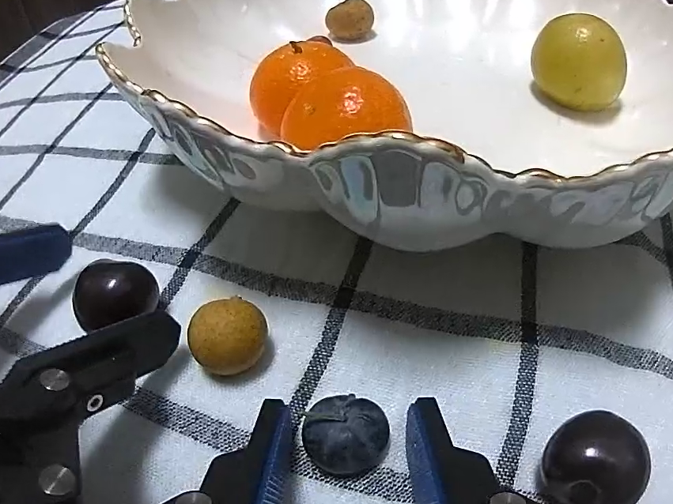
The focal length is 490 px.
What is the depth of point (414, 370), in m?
0.138
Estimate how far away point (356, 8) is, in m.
0.244
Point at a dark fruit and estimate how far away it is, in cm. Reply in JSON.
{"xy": [593, 469], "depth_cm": 9.6}
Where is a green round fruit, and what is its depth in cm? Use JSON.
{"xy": [580, 55], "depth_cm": 18.2}
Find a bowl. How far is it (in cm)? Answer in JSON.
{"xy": [610, 188], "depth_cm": 9.4}
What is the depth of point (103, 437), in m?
0.127
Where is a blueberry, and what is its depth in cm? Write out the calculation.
Location: (342, 430)
Edge pixels: (301, 435), (389, 435)
Apparent size = 389 - 301 = 88 px
True size ~ 2.2 cm
Depth = focal length * true size / apparent size = 490 * 2.2 / 88 = 12.2 cm
